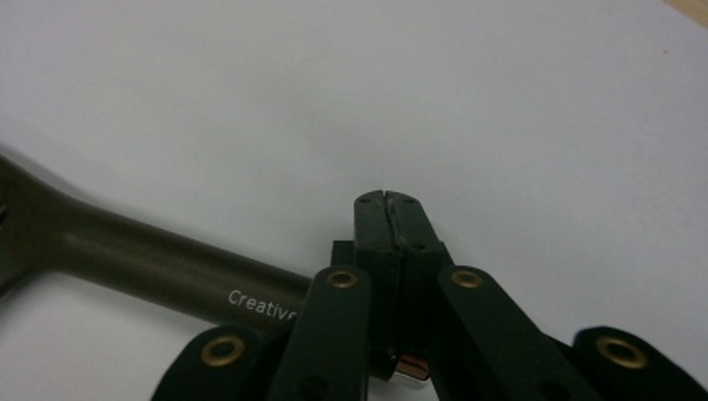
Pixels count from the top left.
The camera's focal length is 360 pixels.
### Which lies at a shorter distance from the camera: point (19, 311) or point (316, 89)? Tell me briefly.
Point (19, 311) is closer.

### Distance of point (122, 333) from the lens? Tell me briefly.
Estimated at 9.6 cm.

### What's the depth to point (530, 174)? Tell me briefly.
Roughly 13.9 cm.

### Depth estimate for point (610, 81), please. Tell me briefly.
About 16.6 cm.

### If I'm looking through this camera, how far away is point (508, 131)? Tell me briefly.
14.5 cm, roughly.

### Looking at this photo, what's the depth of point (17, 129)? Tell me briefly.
That's 11.3 cm.

